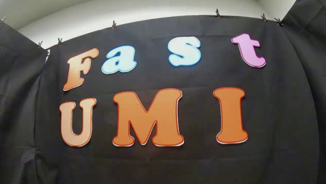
- I'm trying to tell which is farther from the camera, the pale plastered wall located at (151,4) or point (115,170).
- The pale plastered wall located at (151,4)
- What's the depth to point (114,110)?
- 901 mm
- Compute the depth of point (270,111) in camera coordinates.
- 763 mm
